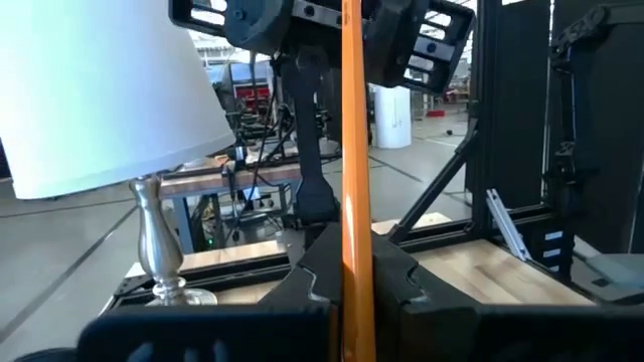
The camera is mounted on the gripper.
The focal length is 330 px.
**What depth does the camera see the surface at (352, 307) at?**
7.5 cm

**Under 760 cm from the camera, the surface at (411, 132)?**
yes

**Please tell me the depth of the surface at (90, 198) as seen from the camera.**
465.7 cm

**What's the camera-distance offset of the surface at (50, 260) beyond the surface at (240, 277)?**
220.7 cm

